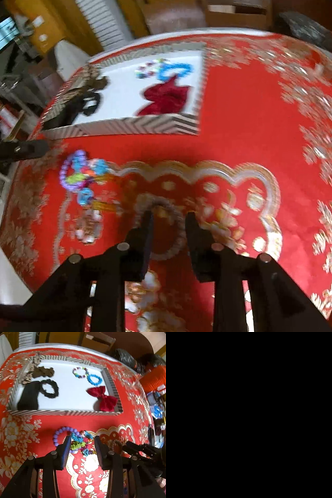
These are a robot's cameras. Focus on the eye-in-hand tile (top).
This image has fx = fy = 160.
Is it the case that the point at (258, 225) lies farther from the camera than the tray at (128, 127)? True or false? false
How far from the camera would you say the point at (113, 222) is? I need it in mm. Around 167mm.
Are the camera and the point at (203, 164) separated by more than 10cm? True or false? true
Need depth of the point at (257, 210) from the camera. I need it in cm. Somewhere near 13.2cm.
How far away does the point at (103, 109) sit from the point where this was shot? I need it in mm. It's roughly 270mm from the lens.
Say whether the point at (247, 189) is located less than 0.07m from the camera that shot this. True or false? false
